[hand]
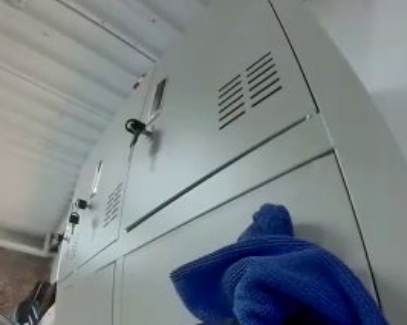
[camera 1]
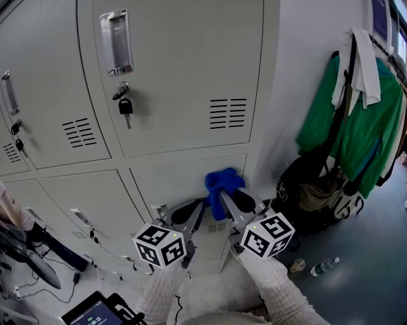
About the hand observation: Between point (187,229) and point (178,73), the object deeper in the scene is point (178,73).
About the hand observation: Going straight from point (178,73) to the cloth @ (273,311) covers 37 cm.
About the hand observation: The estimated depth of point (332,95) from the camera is 13 cm.
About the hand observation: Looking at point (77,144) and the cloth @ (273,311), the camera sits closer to the cloth @ (273,311).
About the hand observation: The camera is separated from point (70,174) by 267 cm.
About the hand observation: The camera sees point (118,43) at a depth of 157 cm.
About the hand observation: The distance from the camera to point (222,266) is 11 cm.
